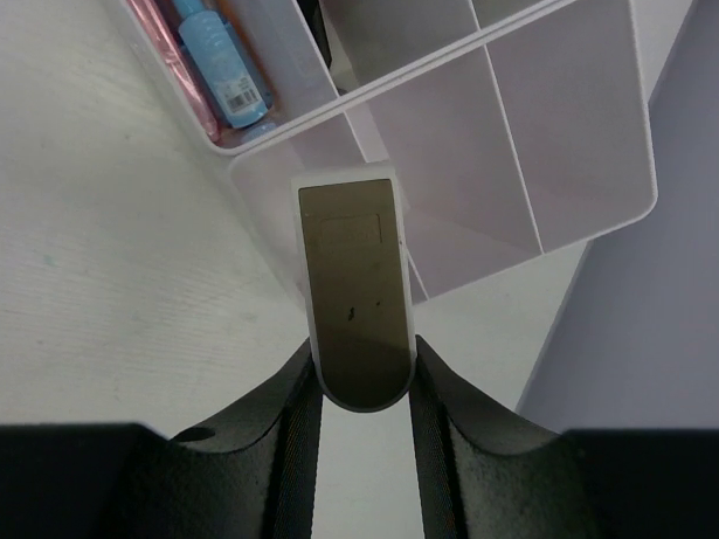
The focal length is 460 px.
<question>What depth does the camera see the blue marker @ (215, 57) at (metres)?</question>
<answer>0.202 m.</answer>
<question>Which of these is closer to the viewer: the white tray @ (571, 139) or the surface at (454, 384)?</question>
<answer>The surface at (454, 384).</answer>
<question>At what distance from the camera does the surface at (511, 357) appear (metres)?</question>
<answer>0.378 m.</answer>
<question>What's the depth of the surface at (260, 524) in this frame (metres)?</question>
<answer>0.061 m.</answer>
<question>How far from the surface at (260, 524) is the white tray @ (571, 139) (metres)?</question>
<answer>0.205 m.</answer>
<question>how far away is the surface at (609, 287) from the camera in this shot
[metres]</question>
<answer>0.401 m.</answer>
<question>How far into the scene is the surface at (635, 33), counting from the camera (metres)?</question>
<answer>0.161 m.</answer>
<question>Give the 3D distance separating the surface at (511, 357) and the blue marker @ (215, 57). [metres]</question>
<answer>0.307 m.</answer>
